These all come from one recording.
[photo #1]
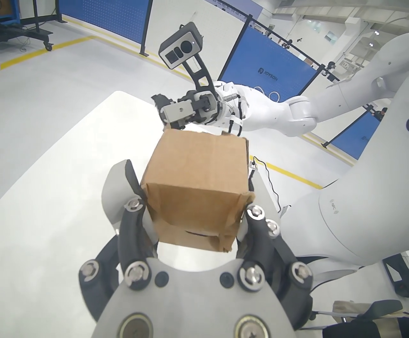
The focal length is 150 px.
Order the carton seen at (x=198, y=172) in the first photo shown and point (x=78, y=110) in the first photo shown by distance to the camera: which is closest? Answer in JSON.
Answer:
{"answer": "carton seen at (x=198, y=172) in the first photo shown"}
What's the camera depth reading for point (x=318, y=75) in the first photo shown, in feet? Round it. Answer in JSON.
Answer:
{"answer_ft": 8}
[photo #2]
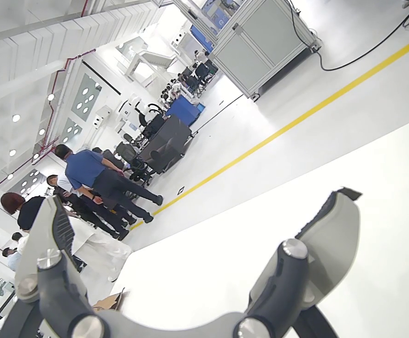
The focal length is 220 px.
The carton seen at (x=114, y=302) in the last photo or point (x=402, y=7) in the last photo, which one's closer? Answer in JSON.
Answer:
{"answer": "carton seen at (x=114, y=302) in the last photo"}
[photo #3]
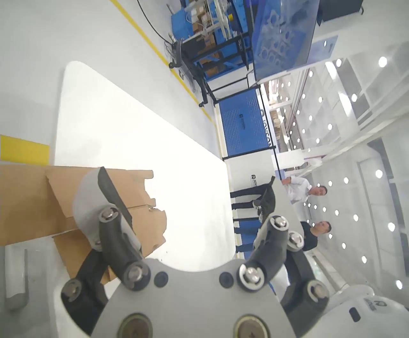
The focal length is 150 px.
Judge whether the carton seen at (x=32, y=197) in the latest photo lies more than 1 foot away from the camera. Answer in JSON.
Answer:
{"answer": false}
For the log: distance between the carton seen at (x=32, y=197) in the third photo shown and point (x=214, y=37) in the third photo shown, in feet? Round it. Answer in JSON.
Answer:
{"answer_ft": 11}
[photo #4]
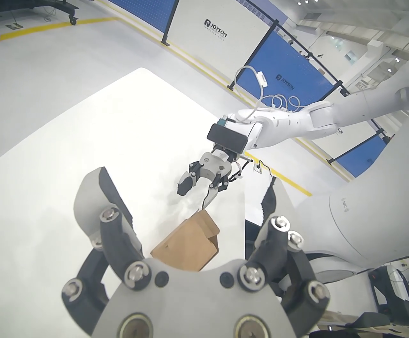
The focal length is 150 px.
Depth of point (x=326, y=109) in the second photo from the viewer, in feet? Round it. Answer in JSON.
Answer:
{"answer_ft": 6}
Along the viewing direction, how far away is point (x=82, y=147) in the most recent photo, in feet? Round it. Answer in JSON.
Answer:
{"answer_ft": 1}
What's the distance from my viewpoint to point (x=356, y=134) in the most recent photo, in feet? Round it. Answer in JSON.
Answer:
{"answer_ft": 10}
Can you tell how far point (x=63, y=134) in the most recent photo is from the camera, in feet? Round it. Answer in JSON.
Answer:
{"answer_ft": 1}
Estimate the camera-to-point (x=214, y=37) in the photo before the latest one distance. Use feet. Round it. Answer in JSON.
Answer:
{"answer_ft": 8}
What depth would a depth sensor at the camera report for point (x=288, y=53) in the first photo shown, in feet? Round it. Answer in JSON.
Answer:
{"answer_ft": 8}
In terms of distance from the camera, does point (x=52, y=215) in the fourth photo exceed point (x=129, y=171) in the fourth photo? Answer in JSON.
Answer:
{"answer": false}
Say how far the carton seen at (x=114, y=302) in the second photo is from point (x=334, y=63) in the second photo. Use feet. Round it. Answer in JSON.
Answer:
{"answer_ft": 8}
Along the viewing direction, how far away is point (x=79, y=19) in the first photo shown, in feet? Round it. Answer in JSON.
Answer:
{"answer_ft": 8}
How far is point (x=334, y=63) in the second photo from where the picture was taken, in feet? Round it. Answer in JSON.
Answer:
{"answer_ft": 7}
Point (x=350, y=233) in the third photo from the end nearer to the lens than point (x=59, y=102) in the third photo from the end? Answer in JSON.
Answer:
{"answer": true}
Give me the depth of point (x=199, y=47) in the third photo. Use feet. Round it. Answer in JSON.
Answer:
{"answer_ft": 7}
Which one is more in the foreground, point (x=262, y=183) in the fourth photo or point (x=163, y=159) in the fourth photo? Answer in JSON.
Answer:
{"answer": "point (x=163, y=159) in the fourth photo"}
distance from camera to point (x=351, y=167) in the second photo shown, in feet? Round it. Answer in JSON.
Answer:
{"answer_ft": 1}
